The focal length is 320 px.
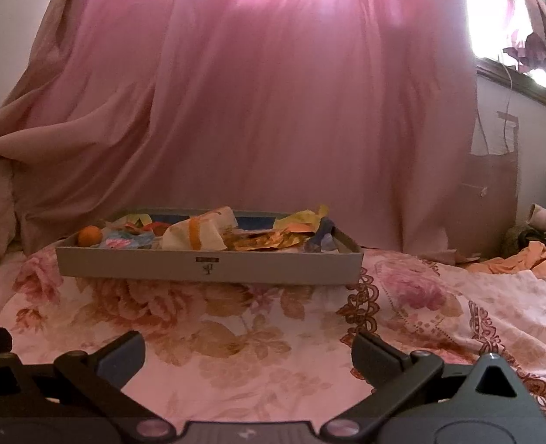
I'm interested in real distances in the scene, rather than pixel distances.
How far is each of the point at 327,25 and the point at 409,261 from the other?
492mm

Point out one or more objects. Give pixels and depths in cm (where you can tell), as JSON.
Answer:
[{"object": "shallow grey box", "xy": [209, 264], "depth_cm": 31.9}, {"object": "orange band", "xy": [195, 229]}, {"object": "window", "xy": [515, 10]}]

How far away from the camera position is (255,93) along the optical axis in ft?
2.044

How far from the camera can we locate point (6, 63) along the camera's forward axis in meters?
0.658

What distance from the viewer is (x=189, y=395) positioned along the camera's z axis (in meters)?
0.239

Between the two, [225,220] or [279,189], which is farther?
[279,189]

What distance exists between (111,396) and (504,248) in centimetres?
99.6

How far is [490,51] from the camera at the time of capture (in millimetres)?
749

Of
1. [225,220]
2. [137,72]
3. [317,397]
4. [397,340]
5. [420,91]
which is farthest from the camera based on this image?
[420,91]

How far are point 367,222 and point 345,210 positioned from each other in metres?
0.065

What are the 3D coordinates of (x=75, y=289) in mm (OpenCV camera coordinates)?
(-252, 81, 351)

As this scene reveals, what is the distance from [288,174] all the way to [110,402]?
59.8 centimetres

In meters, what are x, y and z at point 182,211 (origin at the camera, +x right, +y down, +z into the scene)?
(-0.161, -0.020, 0.563)

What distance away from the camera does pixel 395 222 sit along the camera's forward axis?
0.710 metres

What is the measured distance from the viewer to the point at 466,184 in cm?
72.3

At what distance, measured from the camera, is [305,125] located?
2.043ft

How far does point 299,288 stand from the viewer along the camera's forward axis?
0.354m

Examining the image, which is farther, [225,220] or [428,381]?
[225,220]
